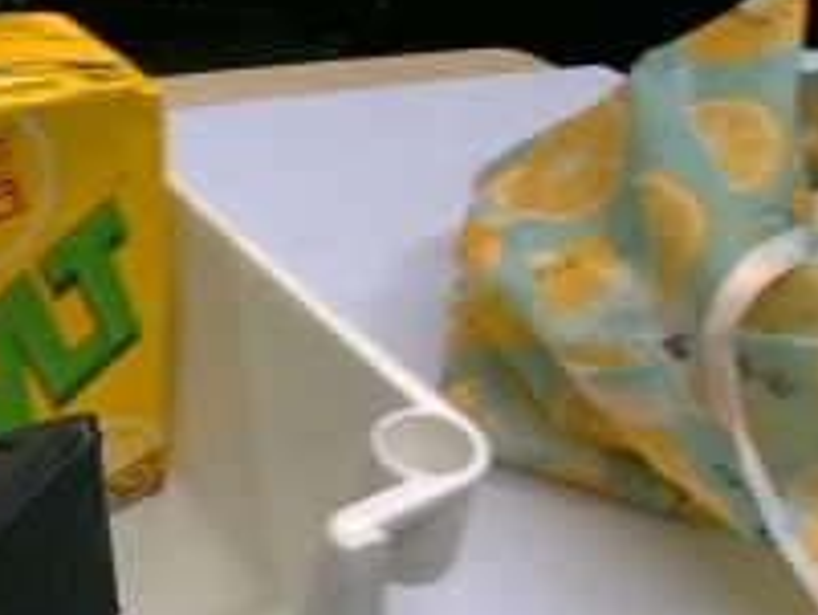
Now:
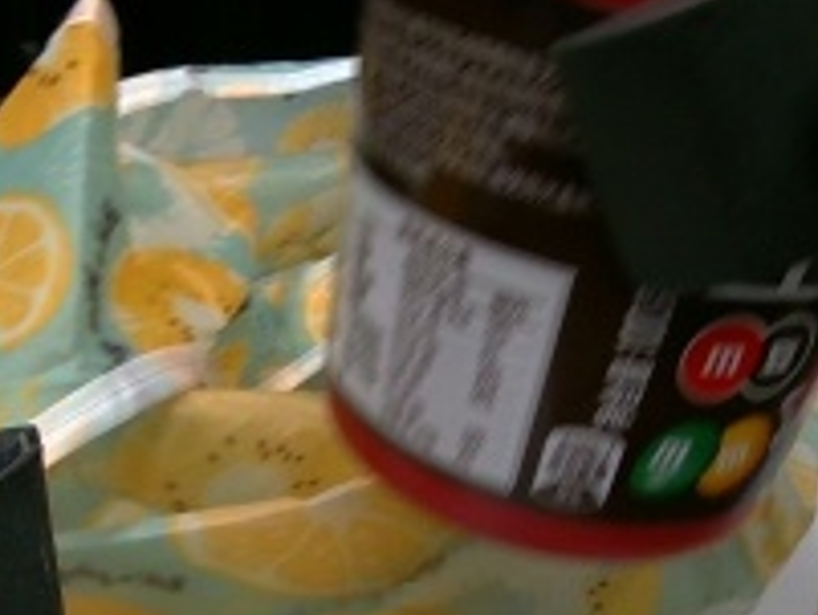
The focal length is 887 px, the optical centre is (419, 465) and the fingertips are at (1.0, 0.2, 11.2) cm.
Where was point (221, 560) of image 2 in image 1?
out of view
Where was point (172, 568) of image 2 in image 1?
[798, 375]
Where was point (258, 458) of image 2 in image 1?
out of view
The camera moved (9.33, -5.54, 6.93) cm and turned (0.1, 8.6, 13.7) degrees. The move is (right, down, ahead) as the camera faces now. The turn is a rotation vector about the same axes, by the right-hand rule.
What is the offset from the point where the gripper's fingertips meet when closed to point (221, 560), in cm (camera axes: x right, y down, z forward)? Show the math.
Same point in image 1: out of view, so can't triangulate
Depth by eye ~ 15.3 cm
Right of the camera = (x - centre x) * depth / focal length = (221 - 419) * 15.3 / 887 = -3.4 cm
Down from the camera = (y - centre y) * depth / focal length = (560 - 465) * 15.3 / 887 = 1.6 cm
From the fingertips = (right, down, depth) - fingertips = (-3.4, 1.6, 15.3) - (1.0, 0.2, 11.2) = (-4.4, 1.4, 4.1) cm
Between the fingers? no
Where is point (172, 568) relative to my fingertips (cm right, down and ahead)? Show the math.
Same point in image 1: (798, 375)
Lens distortion: small
Without the rotation = (798, 375) rotated by (-0.1, -8.6, -13.7) degrees = (620, 313)
Shift in x = 620 - 172 = 448 px
Pixels from centre = 620 - 419 = 201 px
Depth = (focal length * move right - pixels from centre * move ahead) / shift = (887 * 9.33 - 201 * 6.93) / 448 = (8275.71 - 1392.93) / 448 = 6882.78 / 448 = 15.4 cm
Right of the camera = (x - centre x) * depth / focal length = (172 - 419) * 15.4 / 887 = -4.3 cm
Down from the camera = (y - centre y) * depth / focal length = (568 - 465) * 15.4 / 887 = 1.8 cm
From the fingertips = (right, down, depth) - fingertips = (-4.3, 1.8, 15.4) - (1.0, 0.2, 11.2) = (-5.3, 1.6, 4.2) cm
Between the fingers? no
